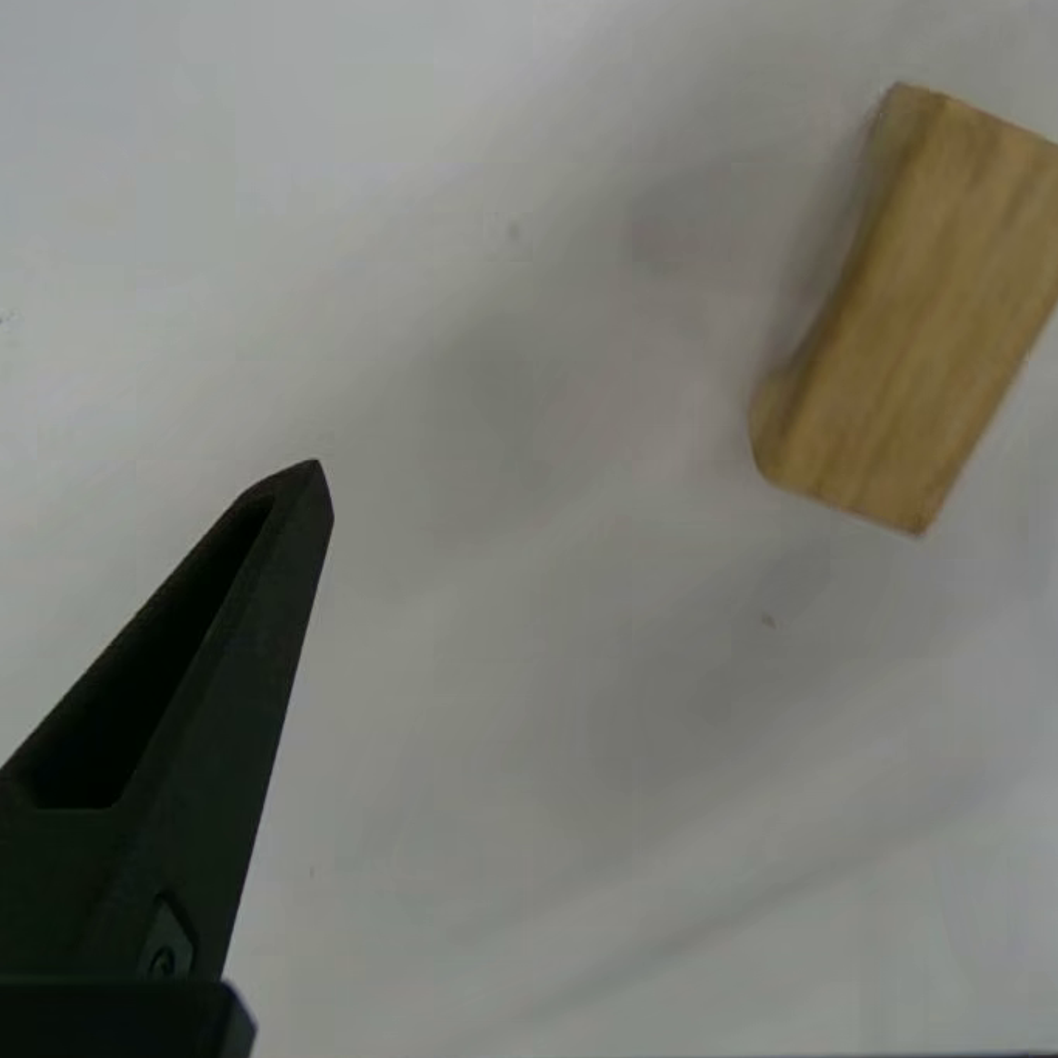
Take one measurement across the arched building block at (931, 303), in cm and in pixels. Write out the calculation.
Real size ≈ 5.9 cm
Edge pixels: (842, 510), (1010, 123)
Size in the image = √((1010 − 842)² + (510 − 123)²) = 422 px
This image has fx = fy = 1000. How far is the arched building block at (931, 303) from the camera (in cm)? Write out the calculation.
Distance = focal length × real size / size in the image = 1000 × 5.9 / 422 = 14.0 cm
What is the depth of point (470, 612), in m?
0.20
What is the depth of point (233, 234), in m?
0.17
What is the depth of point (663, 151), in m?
0.16
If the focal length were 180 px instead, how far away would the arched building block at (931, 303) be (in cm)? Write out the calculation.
Distance = focal length × real size / size in the image = 180 × 5.9 / 422 = 2.5 cm
